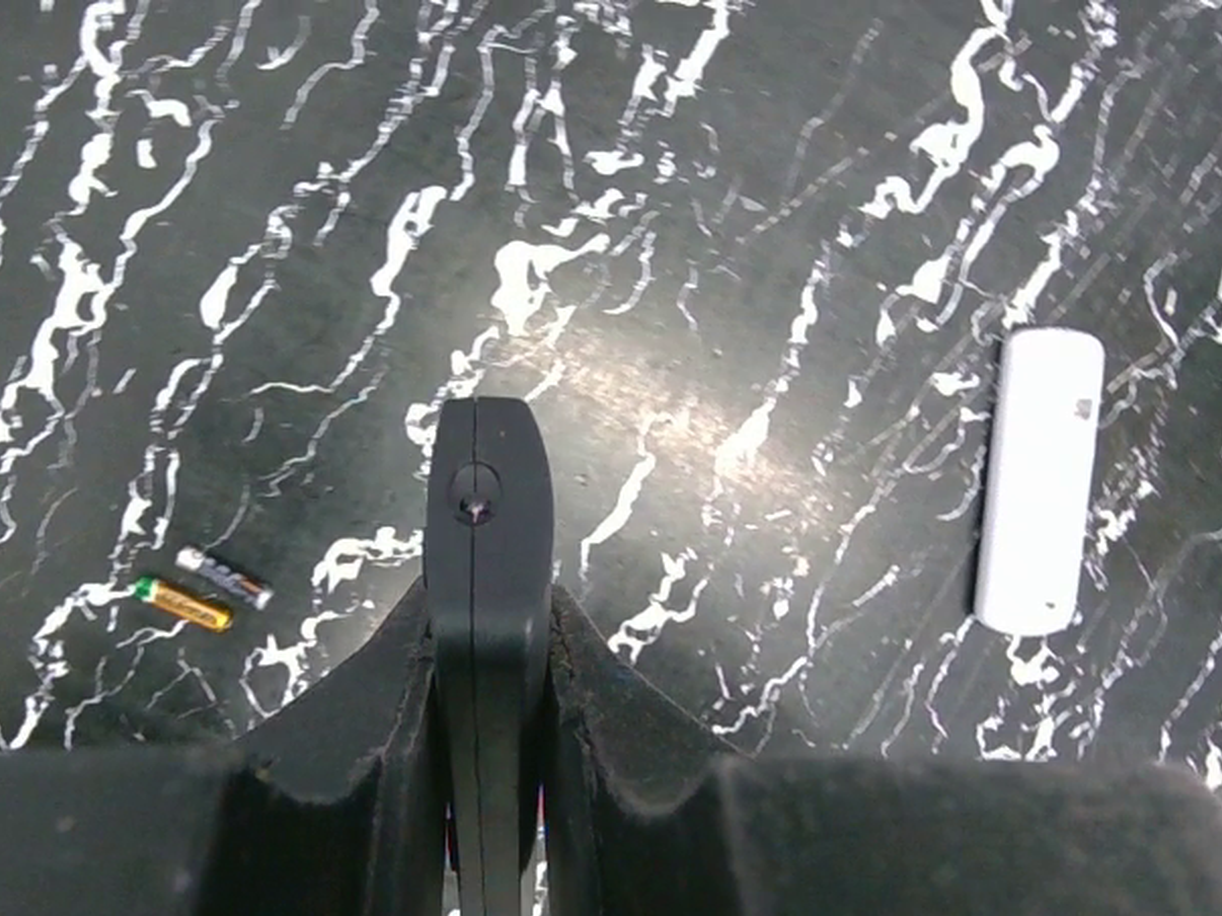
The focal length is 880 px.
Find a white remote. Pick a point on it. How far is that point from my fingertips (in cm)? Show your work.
Where the fingertips would meet: at (495, 599), depth ≈ 14.9 cm
White remote: at (1052, 355), depth ≈ 39.8 cm
Forward = object depth − fingertip depth = 39.8 − 14.9 = 24.9 cm
Right of the fingertips ≈ 25.1 cm
Down from the fingertips ≈ -8.1 cm
Straight-line distance = √(forward² + right² + down²) = √(24.9² + 25.1² + (-8.1)²) = 36.3 cm
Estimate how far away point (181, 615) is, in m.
0.382
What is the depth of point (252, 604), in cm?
38.9
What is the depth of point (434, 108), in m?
0.369
